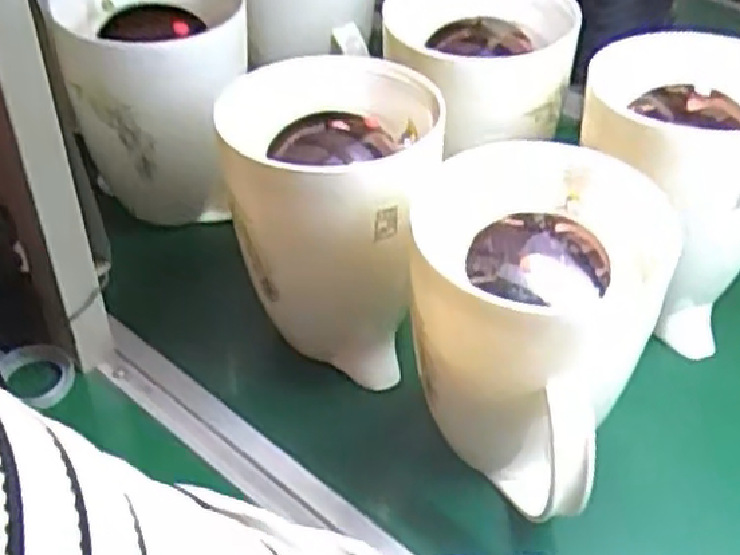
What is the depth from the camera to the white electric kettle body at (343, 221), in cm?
67.0
